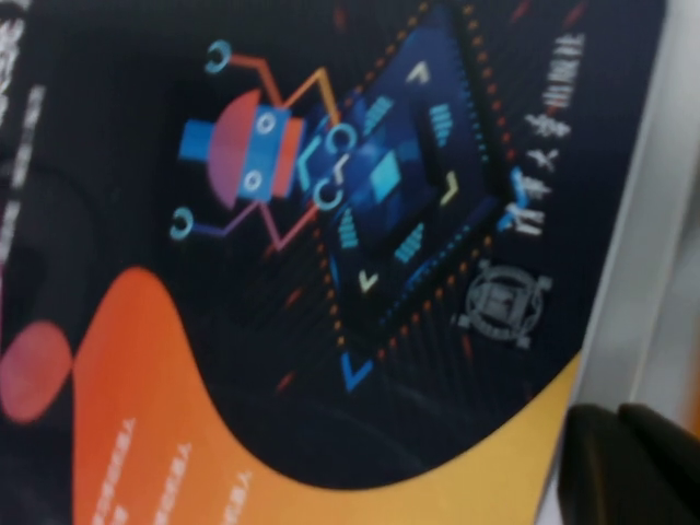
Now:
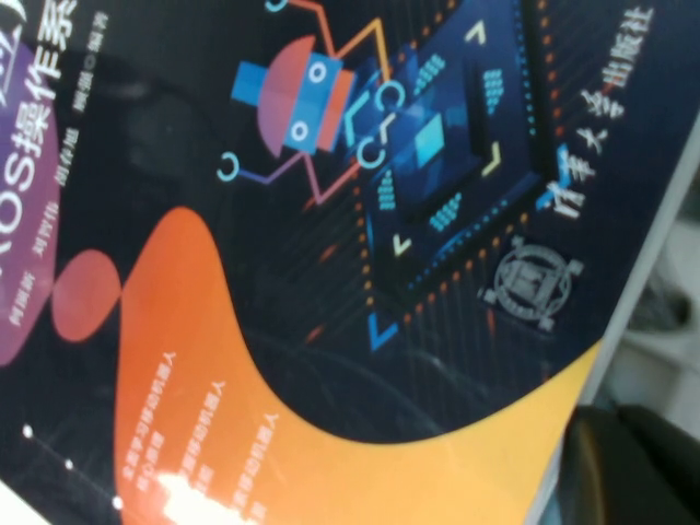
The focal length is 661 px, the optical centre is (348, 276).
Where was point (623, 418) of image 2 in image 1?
on the gripper
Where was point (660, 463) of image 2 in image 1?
on the gripper
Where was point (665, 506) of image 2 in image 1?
on the gripper
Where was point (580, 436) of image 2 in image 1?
on the gripper
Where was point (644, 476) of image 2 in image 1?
on the gripper
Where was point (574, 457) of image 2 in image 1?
on the gripper
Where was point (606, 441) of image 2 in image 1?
on the gripper
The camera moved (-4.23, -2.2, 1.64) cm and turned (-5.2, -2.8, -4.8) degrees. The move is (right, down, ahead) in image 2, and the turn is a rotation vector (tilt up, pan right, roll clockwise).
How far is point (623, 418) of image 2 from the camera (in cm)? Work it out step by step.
In image 1: it moves with the camera, so can't triangulate
Depth by eye: about 11.0 cm
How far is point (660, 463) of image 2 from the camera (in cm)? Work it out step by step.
In image 1: it moves with the camera, so can't triangulate
Depth by eye: about 9.5 cm
